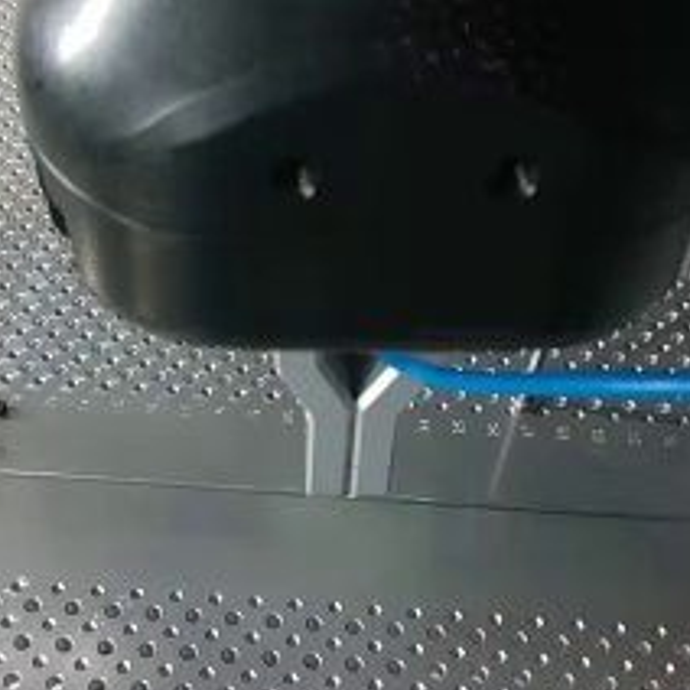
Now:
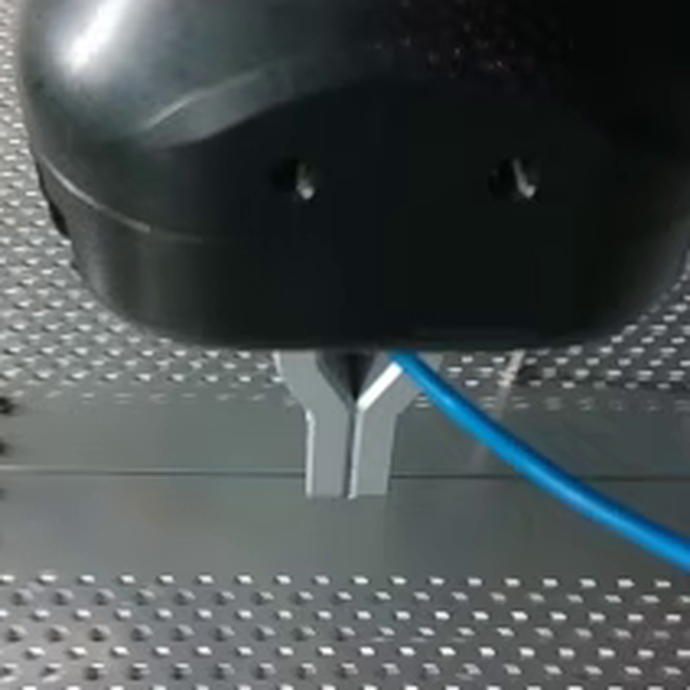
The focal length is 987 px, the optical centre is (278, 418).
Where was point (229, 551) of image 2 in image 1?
[209, 568]
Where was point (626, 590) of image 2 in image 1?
[621, 634]
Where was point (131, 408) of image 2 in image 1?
[128, 417]
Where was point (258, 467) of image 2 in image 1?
[249, 483]
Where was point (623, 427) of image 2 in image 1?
[636, 462]
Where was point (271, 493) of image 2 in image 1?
[259, 510]
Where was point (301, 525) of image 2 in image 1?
[285, 545]
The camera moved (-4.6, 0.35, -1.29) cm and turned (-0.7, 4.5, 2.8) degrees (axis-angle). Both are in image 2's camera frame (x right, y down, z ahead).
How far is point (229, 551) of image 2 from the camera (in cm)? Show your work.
Same point in image 1: (209, 568)
Lens distortion: small
Corrected for the turn = (209, 568) rotated by (0.7, -4.5, -2.8) degrees = (138, 562)
Shift in x = 138 - 229 = -91 px
Pixels from centre = 138 - 278 = -140 px
Depth = (focal length × move right - pixels from centre × move ahead) / shift = (987 × (-4.6) - (-140) × (-1.29)) / (-91) = (-4540.2 - 180.6) / (-91) = -4720.8 / (-91) = 51.9 cm
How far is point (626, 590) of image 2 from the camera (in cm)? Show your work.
Same point in image 1: (621, 634)
Lens distortion: small
Corrected for the turn = (621, 634) rotated by (0.7, -4.5, -2.8) degrees = (545, 602)
Shift in x = 545 - 626 = -81 px
Pixels from centre = 545 - 278 = 267 px
Depth = (focal length × move right - pixels from centre × move ahead) / shift = (987 × (-4.6) - 267 × (-1.29)) / (-81) = (-4540.2 - (-344.43)) / (-81) = -4195.77 / (-81) = 51.8 cm
